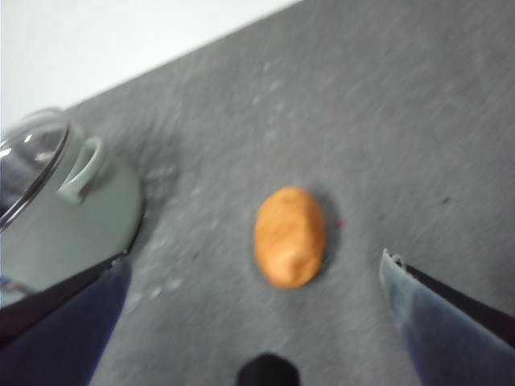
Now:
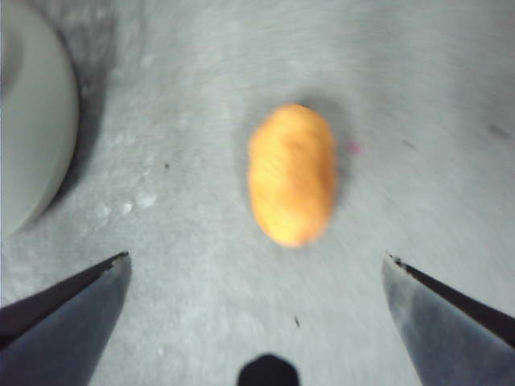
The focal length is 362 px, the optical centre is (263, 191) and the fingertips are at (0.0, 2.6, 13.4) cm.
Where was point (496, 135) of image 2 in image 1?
[446, 204]
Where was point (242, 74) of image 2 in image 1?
[261, 189]
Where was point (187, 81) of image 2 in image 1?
[222, 199]
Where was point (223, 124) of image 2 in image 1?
[243, 222]
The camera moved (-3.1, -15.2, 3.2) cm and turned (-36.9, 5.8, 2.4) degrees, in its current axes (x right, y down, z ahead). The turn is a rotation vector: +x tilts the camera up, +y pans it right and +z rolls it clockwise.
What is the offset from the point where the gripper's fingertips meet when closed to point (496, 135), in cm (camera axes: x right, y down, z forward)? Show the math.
In image 1: (446, 204)
Lens distortion: small
Corrected for the turn = (446, 204) rotated by (36.9, -5.8, -2.4) degrees = (430, -64)
Disparity in y = -64 − 135 = -199 px
Pixels from centre = -64 − 191 = -255 px
Depth = (focal length × move down − pixels from centre × move ahead) ÷ disparity = (362 × (-15.2) − (-255) × 3.2) ÷ (-199) = (-5502.4 − (-816)) ÷ (-199) = -4686.4 ÷ (-199) = 23.5 cm
Right of the camera = (x − centre x) × depth ÷ focal length = (496 − 263) × 23.5 ÷ 362 = 15.1 cm
Down from the camera = (y − centre y) × depth ÷ focal length = (135 − 191) × 23.5 ÷ 362 = -3.6 cm
Offset = (right, down, depth) − fingertips = (15.1, -3.6, 23.5) − (0.0, 2.6, 13.4) = (15.1, -6.2, 10.1) cm
Would closing now pinch that exact spot? no
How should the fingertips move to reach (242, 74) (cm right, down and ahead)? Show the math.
In image 1: (261, 189)
Lens distortion: small
Corrected for the turn = (261, 189) rotated by (36.9, -5.8, -2.4) degrees = (211, -84)
Disparity in y = -84 − 74 = -158 px
Pixels from centre = -84 − 191 = -275 px
Depth = (focal length × move down − pixels from centre × move ahead) ÷ disparity = (362 × (-15.2) − (-275) × 3.2) ÷ (-158) = (-5502.4 − (-880)) ÷ (-158) = -4622.4 ÷ (-158) = 29.3 cm
Right of the camera = (x − centre x) × depth ÷ focal length = (242 − 263) × 29.3 ÷ 362 = -1.7 cm
Down from the camera = (y − centre y) × depth ÷ focal length = (74 − 191) × 29.3 ÷ 362 = -9.5 cm
Offset = (right, down, depth) − fingertips = (-1.7, -9.5, 29.3) − (0.0, 2.6, 13.4) = (-1.7, -12.1, 15.9) cm
Would closing now pinch that exact spot? no
